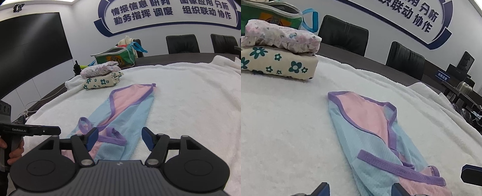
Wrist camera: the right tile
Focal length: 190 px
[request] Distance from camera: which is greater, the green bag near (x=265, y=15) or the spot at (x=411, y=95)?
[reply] The spot at (x=411, y=95) is the farther one.
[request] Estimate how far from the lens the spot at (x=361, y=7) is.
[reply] Around 2588 millimetres.
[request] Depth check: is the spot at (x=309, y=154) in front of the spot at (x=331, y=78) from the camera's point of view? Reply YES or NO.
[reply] YES
